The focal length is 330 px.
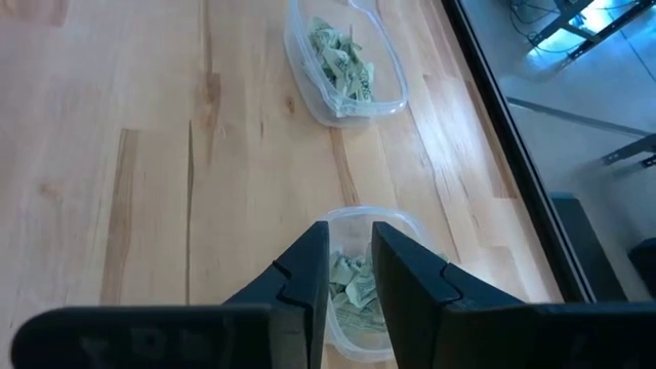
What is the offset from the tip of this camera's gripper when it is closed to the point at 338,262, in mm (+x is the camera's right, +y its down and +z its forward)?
(-3, 30, 94)

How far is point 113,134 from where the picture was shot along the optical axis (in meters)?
0.222

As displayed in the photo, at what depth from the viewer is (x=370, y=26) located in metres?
0.408

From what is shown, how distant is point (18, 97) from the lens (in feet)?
0.679

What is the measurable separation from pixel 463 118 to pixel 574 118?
2.810 metres

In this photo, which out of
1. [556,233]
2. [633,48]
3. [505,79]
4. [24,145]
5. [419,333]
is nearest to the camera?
[419,333]

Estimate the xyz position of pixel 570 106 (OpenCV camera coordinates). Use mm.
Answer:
(1936, -605, 2623)

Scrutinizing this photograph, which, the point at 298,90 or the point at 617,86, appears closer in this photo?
the point at 298,90

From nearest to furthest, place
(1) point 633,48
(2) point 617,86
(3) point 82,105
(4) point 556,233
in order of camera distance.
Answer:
(3) point 82,105 → (4) point 556,233 → (2) point 617,86 → (1) point 633,48

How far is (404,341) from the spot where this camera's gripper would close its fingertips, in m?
0.037

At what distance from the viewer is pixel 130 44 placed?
25.6cm

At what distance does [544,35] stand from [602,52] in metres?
1.187

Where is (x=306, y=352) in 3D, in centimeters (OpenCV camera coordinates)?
(-0.4, 3.1, 6.1)

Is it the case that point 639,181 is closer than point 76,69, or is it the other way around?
point 76,69

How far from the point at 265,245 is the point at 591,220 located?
2441mm

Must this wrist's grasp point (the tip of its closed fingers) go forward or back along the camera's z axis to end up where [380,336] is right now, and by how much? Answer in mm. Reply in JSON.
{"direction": "forward", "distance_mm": 81}

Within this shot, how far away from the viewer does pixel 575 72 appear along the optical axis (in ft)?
9.792

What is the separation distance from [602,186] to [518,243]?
8.371 feet

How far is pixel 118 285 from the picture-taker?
187mm

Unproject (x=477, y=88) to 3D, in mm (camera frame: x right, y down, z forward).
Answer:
(204, -127, 449)

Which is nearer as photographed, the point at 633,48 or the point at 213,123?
the point at 213,123

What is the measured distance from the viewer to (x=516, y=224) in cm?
35.7

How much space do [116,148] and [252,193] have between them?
0.094 m

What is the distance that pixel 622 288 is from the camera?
1.825 metres

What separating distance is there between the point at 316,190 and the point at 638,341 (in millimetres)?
239

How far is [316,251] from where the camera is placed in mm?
82

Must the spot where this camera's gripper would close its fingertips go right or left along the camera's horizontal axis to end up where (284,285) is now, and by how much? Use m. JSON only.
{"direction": "left", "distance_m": 0.019}
